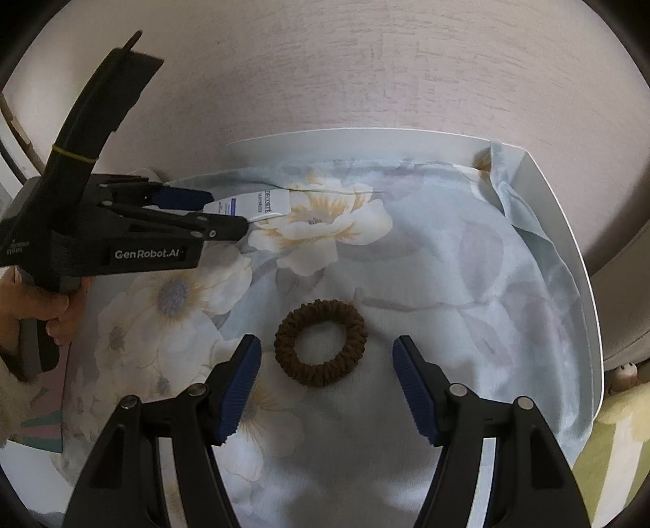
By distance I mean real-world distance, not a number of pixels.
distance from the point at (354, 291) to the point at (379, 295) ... 1.4 centimetres
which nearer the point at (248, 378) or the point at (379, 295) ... the point at (248, 378)
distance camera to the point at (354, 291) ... 13.5 centimetres
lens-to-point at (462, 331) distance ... 11.6 centimetres
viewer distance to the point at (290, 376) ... 11.9 centimetres
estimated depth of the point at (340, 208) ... 16.6 centimetres
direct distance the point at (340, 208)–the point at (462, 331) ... 11.0 centimetres
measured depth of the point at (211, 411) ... 6.8 centimetres
